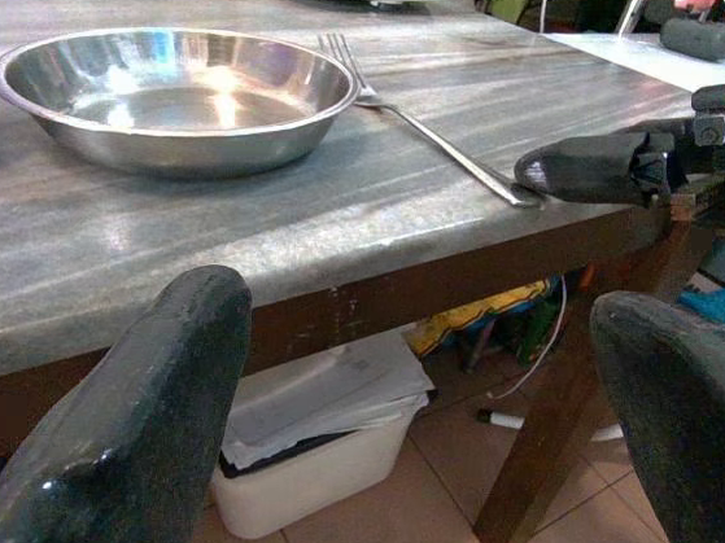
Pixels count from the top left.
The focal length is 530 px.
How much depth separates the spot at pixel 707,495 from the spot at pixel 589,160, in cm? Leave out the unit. 14.8
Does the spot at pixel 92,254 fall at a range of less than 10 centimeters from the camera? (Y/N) N
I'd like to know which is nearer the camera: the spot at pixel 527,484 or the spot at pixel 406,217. spot at pixel 406,217
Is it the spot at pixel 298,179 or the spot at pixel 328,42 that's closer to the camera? spot at pixel 298,179
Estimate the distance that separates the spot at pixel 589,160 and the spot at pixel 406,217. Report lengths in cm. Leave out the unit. 8.0
